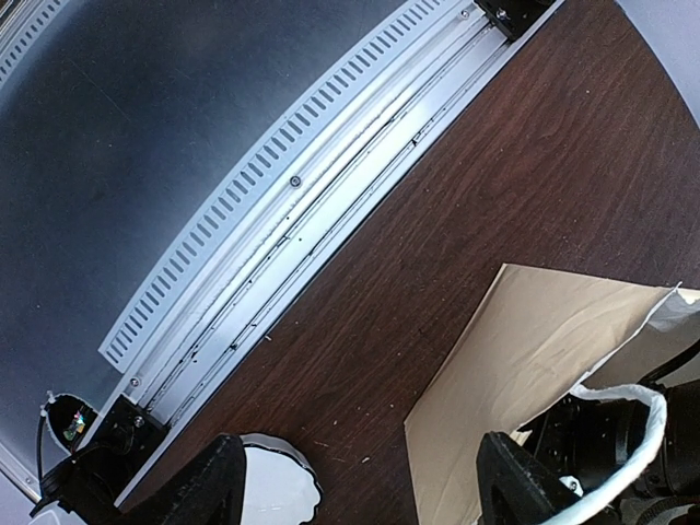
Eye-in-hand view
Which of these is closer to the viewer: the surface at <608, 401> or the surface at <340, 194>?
The surface at <608, 401> is closer to the camera.
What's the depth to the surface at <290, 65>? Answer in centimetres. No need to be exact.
Around 33 cm.
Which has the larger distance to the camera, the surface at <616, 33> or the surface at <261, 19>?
The surface at <616, 33>, by depth.
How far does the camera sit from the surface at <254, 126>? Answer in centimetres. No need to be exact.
That's 33 cm.
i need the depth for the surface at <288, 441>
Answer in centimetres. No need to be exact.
37 cm, roughly.
